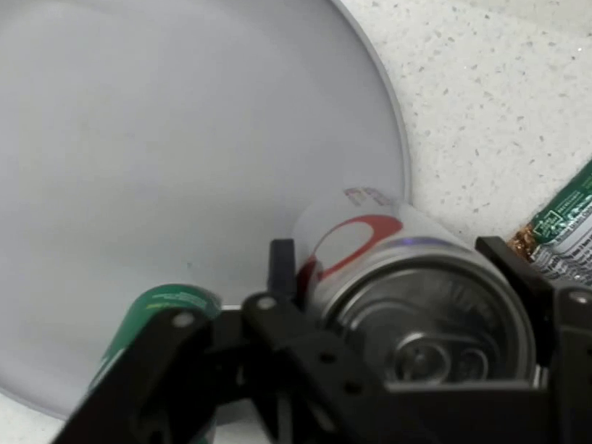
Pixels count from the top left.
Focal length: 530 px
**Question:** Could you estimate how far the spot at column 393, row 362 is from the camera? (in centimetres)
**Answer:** 12.8 cm

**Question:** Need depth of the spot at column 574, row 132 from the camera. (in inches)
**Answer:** 10.7 in

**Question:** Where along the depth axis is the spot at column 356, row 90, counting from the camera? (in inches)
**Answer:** 10.1 in

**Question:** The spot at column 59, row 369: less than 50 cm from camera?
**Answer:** yes

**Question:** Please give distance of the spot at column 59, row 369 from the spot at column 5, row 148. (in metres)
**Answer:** 0.122 m

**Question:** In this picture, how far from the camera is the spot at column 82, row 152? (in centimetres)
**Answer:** 26.2 cm

